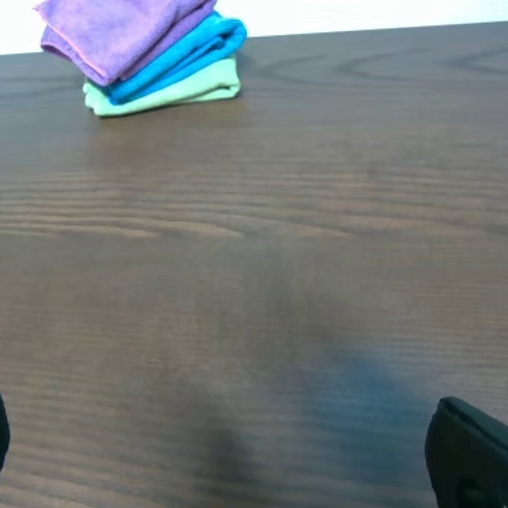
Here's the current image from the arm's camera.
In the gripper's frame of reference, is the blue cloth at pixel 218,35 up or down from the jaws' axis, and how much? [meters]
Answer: 0.07 m up.
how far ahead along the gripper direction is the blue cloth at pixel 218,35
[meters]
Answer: 0.42 m.
